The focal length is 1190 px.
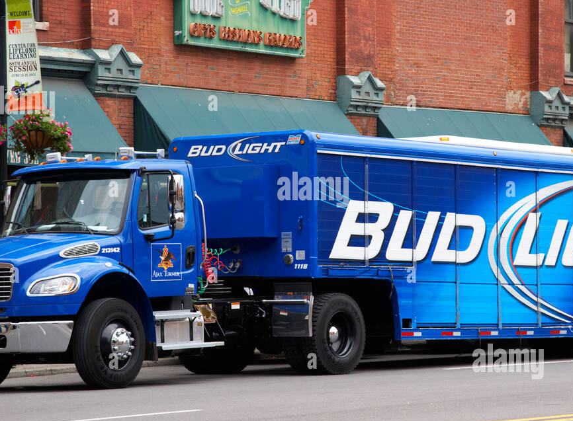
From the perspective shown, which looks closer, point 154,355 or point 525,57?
point 154,355

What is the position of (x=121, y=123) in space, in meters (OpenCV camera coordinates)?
(-3.26, -1.71, 23.66)

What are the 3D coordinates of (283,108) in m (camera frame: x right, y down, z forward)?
(-0.06, -2.23, 26.17)

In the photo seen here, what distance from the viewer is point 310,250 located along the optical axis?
15704 mm

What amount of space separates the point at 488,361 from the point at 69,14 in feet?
34.4

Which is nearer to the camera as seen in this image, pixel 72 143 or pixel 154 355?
pixel 154 355

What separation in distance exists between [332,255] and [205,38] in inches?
400

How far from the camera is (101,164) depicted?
14739 millimetres

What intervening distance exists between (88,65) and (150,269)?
30.4 ft

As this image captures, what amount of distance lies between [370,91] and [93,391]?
15.2 meters

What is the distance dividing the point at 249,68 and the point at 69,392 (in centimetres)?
1304

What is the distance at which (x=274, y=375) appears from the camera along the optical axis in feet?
54.6

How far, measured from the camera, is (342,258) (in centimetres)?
1614

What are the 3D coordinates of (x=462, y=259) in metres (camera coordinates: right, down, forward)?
(2.63, 0.73, 17.74)

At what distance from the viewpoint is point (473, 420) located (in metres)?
10.8

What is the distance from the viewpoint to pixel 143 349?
14.5m

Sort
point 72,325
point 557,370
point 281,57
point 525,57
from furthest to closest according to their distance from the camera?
point 525,57
point 281,57
point 557,370
point 72,325

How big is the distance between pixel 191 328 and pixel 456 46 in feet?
55.3

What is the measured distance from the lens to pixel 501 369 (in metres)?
17.2

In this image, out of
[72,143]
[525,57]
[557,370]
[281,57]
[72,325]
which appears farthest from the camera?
[525,57]

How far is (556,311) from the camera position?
19.1 metres

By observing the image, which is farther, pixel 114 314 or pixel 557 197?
pixel 557 197

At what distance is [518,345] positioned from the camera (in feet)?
70.8
